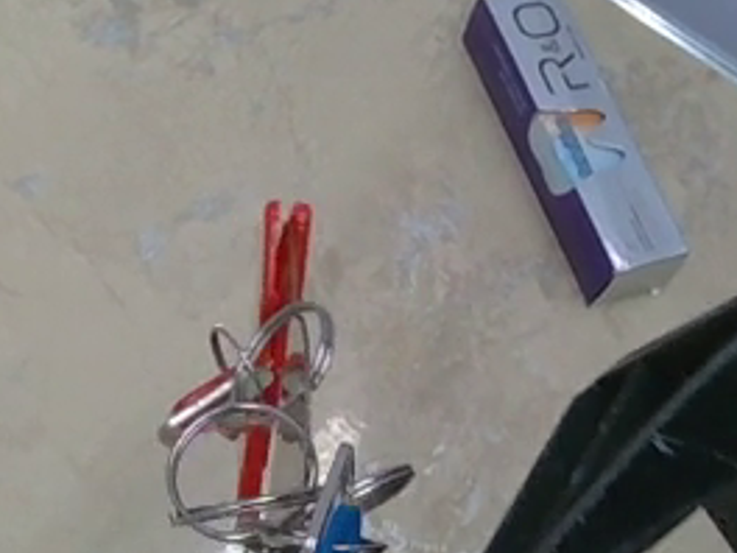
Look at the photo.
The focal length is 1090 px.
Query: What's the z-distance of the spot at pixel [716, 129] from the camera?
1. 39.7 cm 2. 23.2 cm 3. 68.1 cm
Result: 3
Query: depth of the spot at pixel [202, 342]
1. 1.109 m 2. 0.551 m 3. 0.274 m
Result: 2
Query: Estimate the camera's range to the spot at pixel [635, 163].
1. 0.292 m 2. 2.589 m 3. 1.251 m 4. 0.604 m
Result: 4
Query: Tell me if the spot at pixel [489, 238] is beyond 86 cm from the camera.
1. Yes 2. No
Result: 2
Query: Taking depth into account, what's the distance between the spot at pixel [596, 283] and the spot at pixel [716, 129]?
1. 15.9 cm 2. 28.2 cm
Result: 1
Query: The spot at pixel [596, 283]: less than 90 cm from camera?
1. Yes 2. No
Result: 1
